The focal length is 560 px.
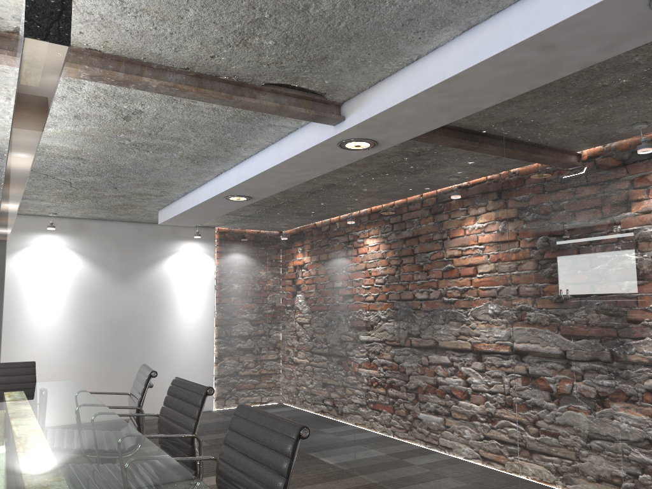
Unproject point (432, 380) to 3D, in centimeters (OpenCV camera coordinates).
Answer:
(64, 82, 339)

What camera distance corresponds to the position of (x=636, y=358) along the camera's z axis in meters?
2.34

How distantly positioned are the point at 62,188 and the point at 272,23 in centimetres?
327

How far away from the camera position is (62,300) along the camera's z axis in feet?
19.2

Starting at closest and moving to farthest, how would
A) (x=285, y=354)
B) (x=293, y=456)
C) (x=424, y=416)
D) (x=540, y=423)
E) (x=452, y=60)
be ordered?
(x=293, y=456)
(x=452, y=60)
(x=540, y=423)
(x=424, y=416)
(x=285, y=354)

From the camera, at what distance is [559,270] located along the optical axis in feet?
8.78

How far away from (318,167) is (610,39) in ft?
6.12

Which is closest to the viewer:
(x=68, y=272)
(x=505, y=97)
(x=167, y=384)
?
(x=505, y=97)

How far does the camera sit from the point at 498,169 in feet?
9.94

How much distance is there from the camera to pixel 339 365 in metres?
4.29

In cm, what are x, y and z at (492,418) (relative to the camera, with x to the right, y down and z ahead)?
(88, 92, 298)

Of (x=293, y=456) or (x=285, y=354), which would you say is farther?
(x=285, y=354)

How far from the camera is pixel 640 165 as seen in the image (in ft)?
7.76

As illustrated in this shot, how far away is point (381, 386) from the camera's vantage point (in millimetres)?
3823

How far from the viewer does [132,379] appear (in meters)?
6.14

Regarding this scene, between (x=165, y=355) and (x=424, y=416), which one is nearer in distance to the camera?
(x=424, y=416)

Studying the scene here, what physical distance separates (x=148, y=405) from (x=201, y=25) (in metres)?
5.16

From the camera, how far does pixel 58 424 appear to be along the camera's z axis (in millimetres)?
2310

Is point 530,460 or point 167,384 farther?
point 167,384

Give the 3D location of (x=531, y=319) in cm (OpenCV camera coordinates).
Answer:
(102, 37, 280)

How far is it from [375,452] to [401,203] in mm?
1699

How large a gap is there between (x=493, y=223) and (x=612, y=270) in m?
0.73

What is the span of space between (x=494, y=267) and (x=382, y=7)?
1.64 metres
